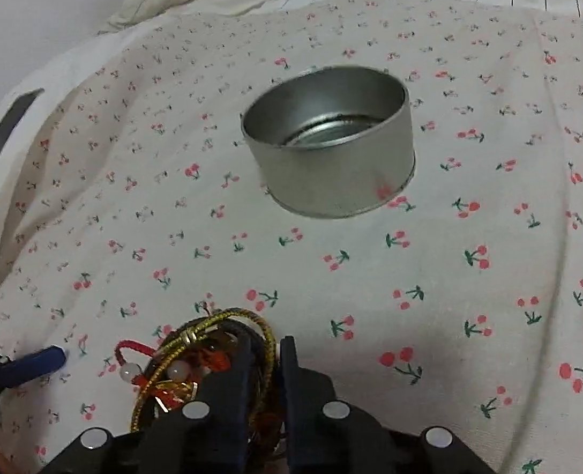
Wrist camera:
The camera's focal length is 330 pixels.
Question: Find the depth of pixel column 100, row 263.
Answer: ~9.4in

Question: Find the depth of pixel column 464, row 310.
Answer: ~4.9in

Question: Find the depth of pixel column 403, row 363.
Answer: ~4.8in

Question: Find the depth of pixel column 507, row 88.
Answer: ~7.5in

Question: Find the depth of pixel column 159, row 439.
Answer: ~2.3in

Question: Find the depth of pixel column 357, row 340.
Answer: ~5.4in

